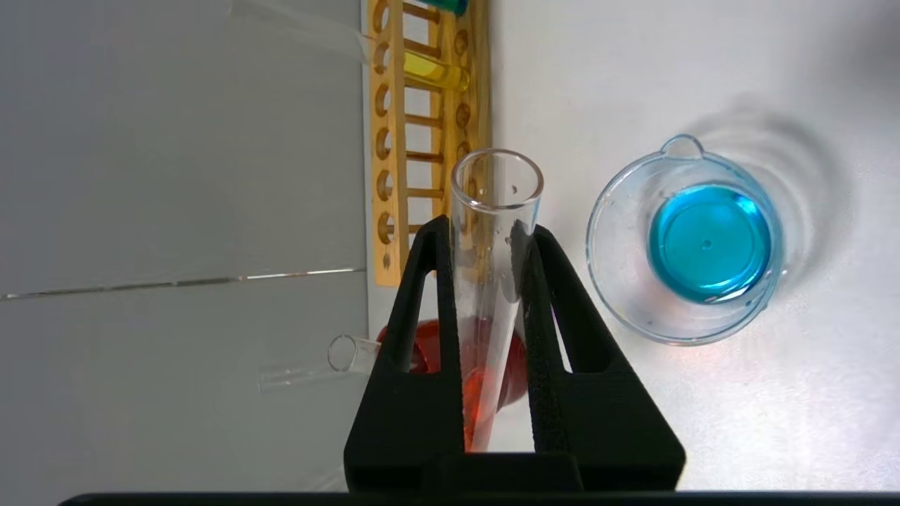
What's the z-distance of the container from the camera? A rough figure will do. Tell me briefly. It's roughly 237 mm from the lens.
Planning a pinch grasp on the container: how wide is it? A rough figure will do. Tell me briefly. About 100 mm, judging by the image.
